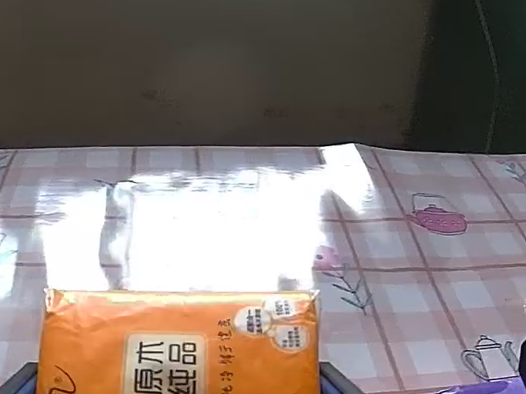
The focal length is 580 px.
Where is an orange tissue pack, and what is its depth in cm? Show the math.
Pixel: (179, 383)
Edge pixels: (37, 385), (319, 389)
Apparent size = √((319 − 37)² + (389 − 385)²) = 282 px
Physical size ≈ 6.5 cm
Distance = focal length × physical size ÷ apparent size = 580 × 6.5 ÷ 282 = 13.4 cm
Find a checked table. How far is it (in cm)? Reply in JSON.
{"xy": [105, 212], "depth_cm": 51.6}
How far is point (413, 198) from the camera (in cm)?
54.6
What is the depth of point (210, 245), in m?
0.48
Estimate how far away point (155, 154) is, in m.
0.60
